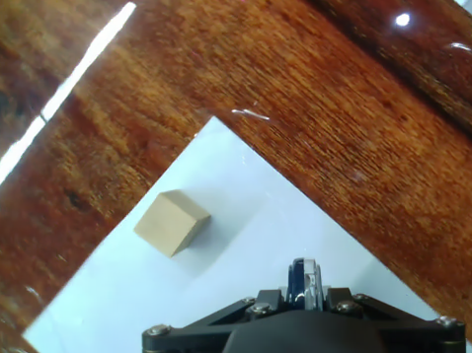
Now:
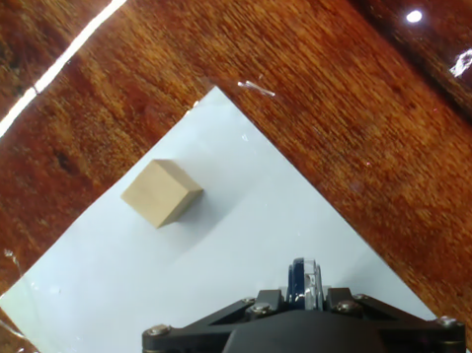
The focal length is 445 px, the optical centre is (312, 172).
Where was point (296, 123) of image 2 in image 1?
[294, 145]
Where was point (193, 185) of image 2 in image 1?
[200, 213]
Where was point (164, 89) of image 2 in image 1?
[164, 123]
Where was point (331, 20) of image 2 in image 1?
[317, 43]
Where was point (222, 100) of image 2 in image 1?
[221, 128]
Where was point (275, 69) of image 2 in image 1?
[269, 95]
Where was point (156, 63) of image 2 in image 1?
[154, 99]
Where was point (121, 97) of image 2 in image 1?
[124, 134]
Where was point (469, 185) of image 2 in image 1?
[465, 191]
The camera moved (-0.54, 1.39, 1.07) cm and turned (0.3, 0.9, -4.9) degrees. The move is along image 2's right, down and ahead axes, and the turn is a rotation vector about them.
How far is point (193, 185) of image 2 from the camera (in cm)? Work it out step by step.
Match in image 1: (200, 213)
Lens distortion: small
With the camera's turn undone = (200, 213) rotated by (-0.3, -0.9, 4.9) degrees = (189, 205)
Shift in y = 205 - 185 = 20 px
Pixels from centre = 205 - 172 = 33 px
Depth = (focal length * move down - pixels from centre * move ahead) / shift = (445 * 1.39 - 33 * 1.07) / 20 = (618.55 - 35.31) / 20 = 583.24 / 20 = 29.2 cm
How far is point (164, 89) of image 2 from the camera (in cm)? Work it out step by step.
Match in image 1: (164, 123)
Lens distortion: small
With the camera's turn undone = (164, 123) rotated by (-0.3, -0.9, 4.9) degrees = (161, 112)
Shift in y = 112 - 89 = 23 px
Pixels from centre = 112 - 172 = -60 px
Depth = (focal length * move down - pixels from centre * move ahead) / shift = (445 * 1.39 - (-60) * 1.07) / 23 = (618.55 - (-64.2)) / 23 = 682.75 / 23 = 29.7 cm
